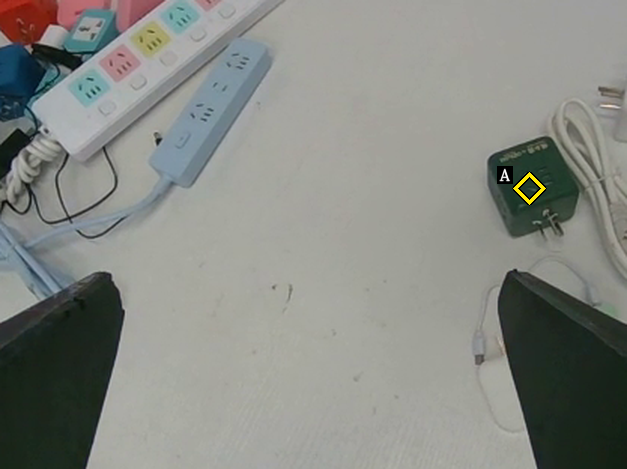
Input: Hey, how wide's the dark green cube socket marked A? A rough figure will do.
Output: about 6 cm
